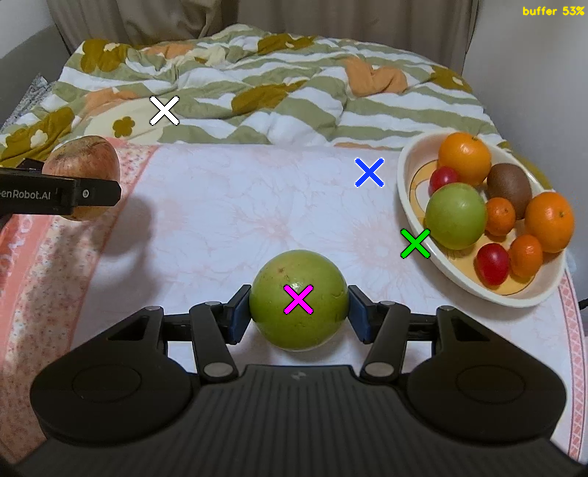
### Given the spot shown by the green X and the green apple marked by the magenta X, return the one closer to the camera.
The green apple marked by the magenta X.

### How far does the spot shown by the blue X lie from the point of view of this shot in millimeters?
About 258 mm.

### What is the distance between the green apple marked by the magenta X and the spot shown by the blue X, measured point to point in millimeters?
About 184 mm.

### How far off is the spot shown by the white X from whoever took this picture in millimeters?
About 599 mm.

